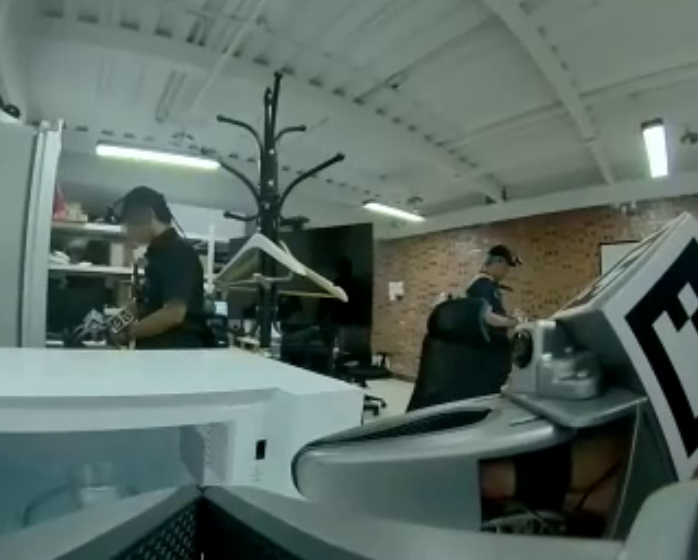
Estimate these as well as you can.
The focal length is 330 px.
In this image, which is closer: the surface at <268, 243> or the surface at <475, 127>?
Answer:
surface at <268, 243>
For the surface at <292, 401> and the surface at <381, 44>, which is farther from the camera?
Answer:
surface at <381, 44>
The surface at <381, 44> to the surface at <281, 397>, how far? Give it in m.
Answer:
2.70
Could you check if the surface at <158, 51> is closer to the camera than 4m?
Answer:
Yes
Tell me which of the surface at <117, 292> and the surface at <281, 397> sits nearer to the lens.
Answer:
surface at <281, 397>
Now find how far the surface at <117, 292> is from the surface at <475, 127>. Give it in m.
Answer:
4.15
